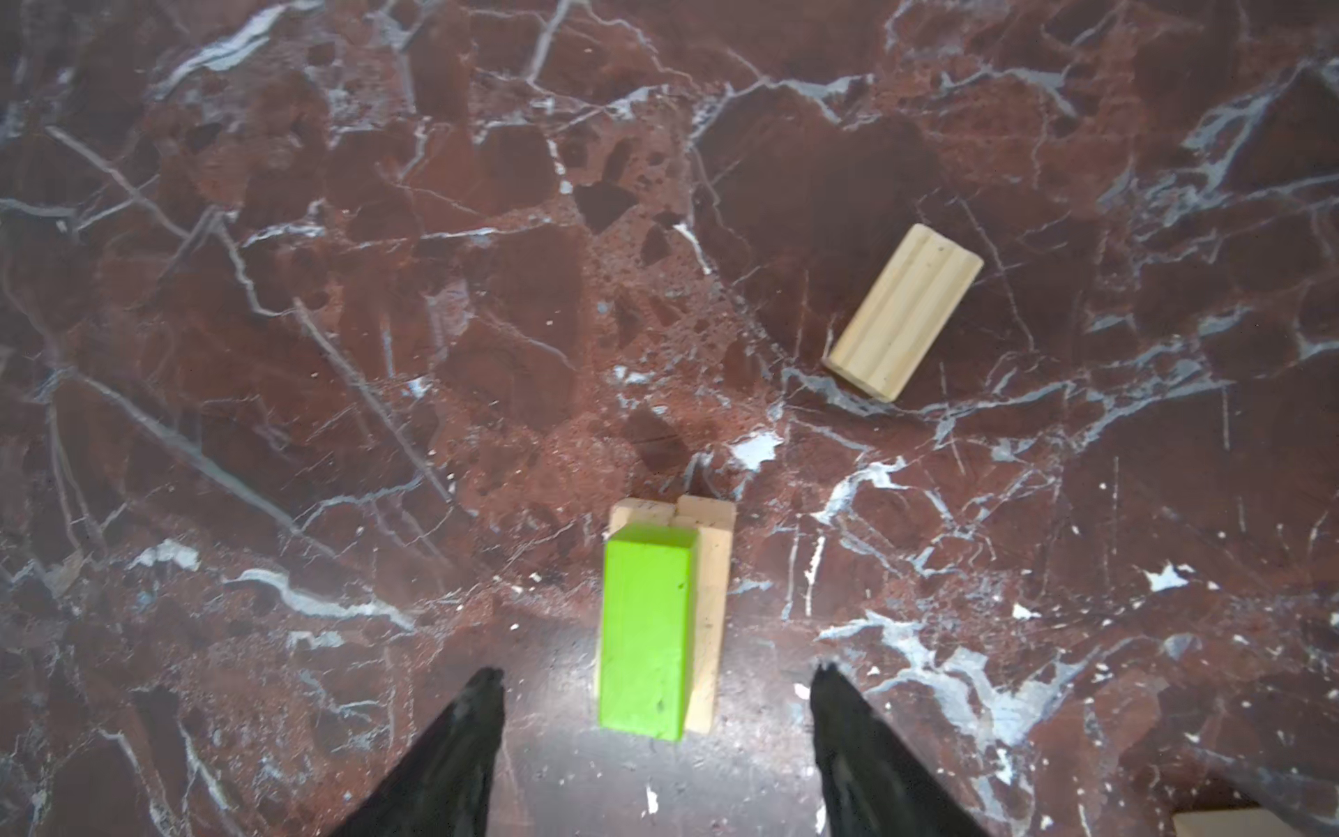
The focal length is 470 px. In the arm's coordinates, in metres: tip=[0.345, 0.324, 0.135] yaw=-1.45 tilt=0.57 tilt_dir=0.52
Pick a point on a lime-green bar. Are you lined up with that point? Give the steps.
Lime-green bar: pixel (648, 553)
Spot straight below the gripper: (692, 595)
Gap right in the image ≈ -0.015 m
Gap up in the image ≈ 0.013 m
Image right, in the arm's axes = (cos(yaw), sin(yaw)) = (cos(-1.45), sin(-1.45)) = (0.121, -0.993)
Image up, in the arm's axes = (-sin(yaw), cos(yaw)) = (0.993, 0.121)
Move = gap right × image right + gap up × image up = -0.015 × (0.121, -0.993) + 0.013 × (0.993, 0.121) = (0.011, 0.016) m
Goal = tip + move = (0.345, 0.324) + (0.011, 0.016) = (0.356, 0.340) m
Distance to move = √(0.011² + 0.016²) = 0.019 m
Lined up (within 0.02 m)? 0.019 < 0.02, so yes
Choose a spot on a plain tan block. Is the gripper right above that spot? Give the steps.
Plain tan block: pixel (923, 283)
Spot straight below the gripper: (692, 595)
Gap right in the image ≈ 0.085 m
Gap up in the image ≈ 0.105 m
Image right, in the arm's axes = (cos(yaw), sin(yaw)) = (cos(-1.45), sin(-1.45)) = (0.121, -0.993)
Image up, in the arm's axes = (-sin(yaw), cos(yaw)) = (0.993, 0.121)
Move = gap right × image right + gap up × image up = 0.085 × (0.121, -0.993) + 0.105 × (0.993, 0.121) = (0.115, -0.072) m
Goal = tip + move = (0.345, 0.324) + (0.115, -0.072) = (0.460, 0.252) m
Distance to move = √(0.115² + (-0.072)²) = 0.136 m
Lined up (within 0.02 m)? 0.136 ≥ 0.02, so no
